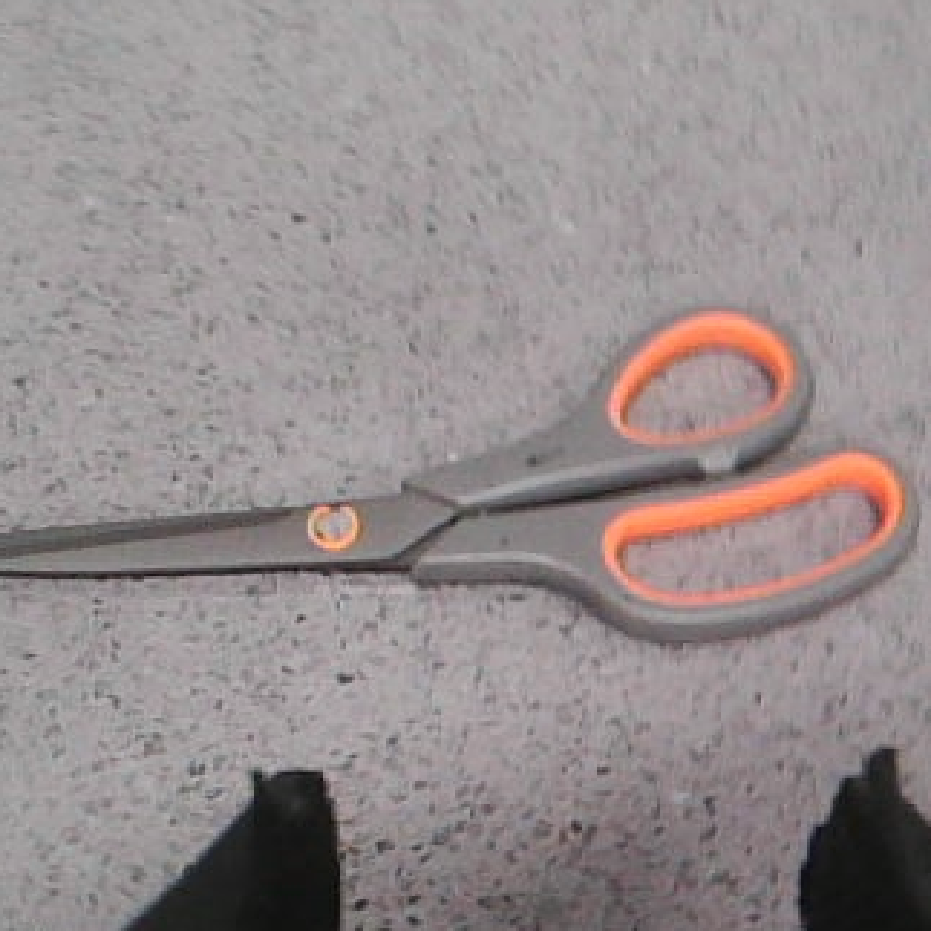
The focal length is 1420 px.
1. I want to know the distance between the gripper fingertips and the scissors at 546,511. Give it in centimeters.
Approximately 17.4 cm.
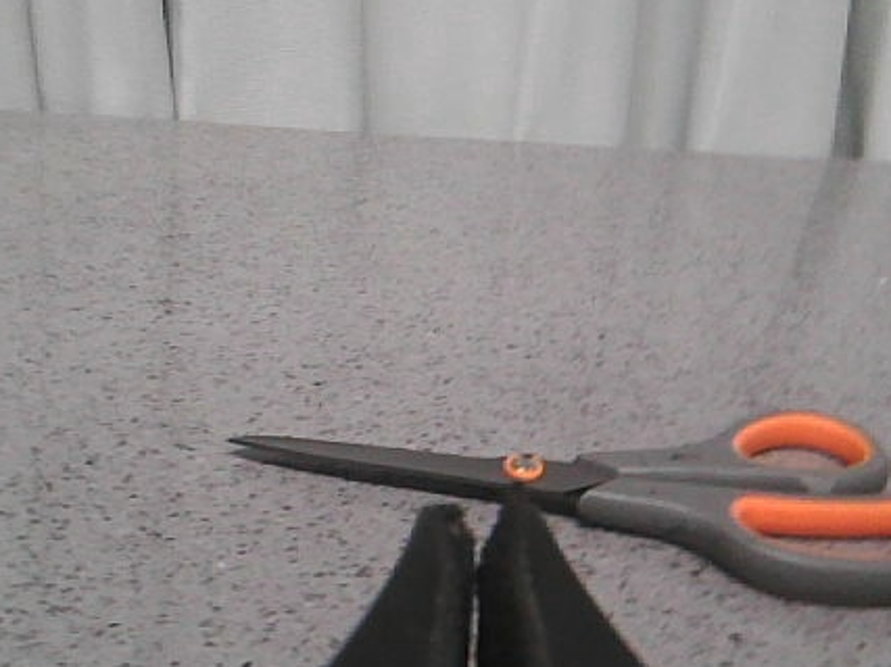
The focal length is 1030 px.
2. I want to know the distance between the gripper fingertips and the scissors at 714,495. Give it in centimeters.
Approximately 16.7 cm.
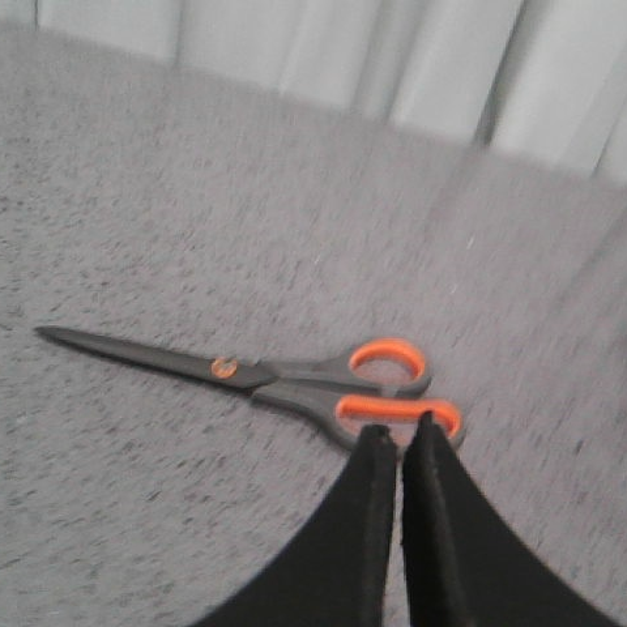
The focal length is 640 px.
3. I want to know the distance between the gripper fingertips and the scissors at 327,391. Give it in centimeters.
Approximately 19.2 cm.
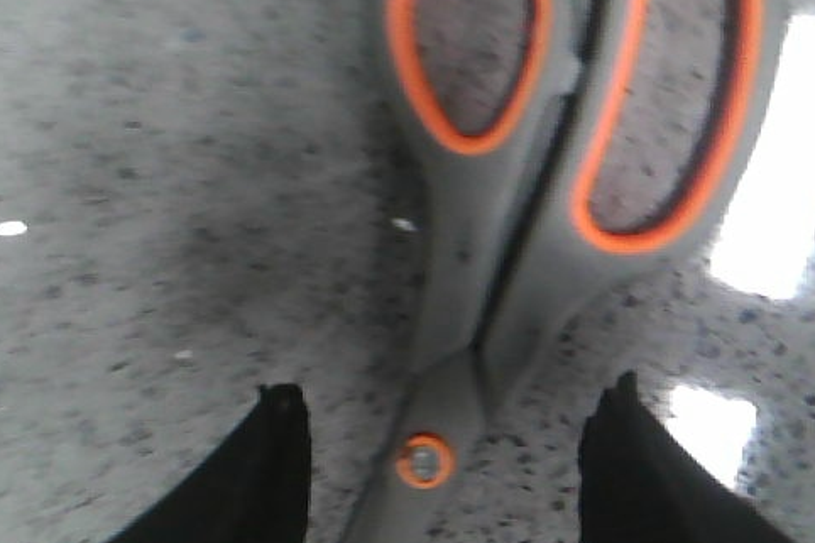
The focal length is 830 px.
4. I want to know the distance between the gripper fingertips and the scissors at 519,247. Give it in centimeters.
Approximately 5.3 cm.
